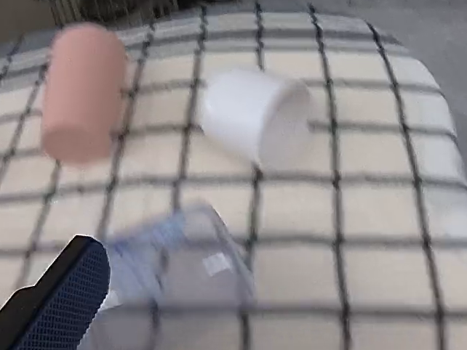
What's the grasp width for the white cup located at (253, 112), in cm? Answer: 8.7cm.
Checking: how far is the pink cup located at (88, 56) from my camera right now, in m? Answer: 0.355m.
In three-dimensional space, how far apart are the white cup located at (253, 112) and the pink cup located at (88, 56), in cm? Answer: 16.3cm.
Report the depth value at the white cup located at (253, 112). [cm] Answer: 30.7cm.
